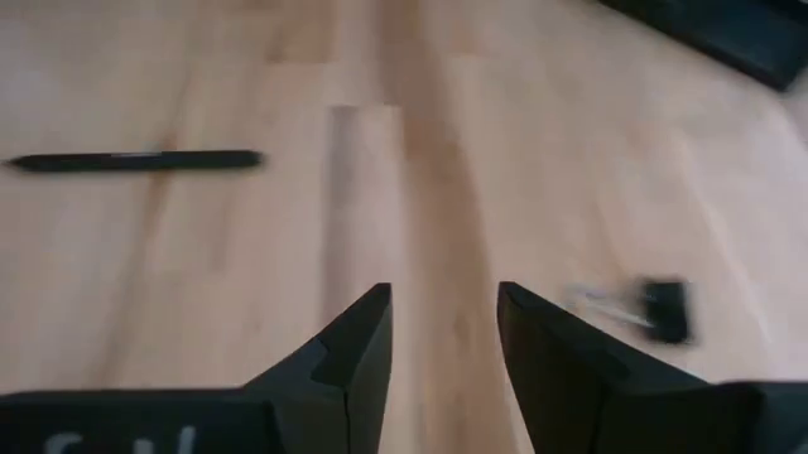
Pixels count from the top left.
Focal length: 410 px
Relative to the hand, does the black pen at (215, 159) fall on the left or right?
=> left
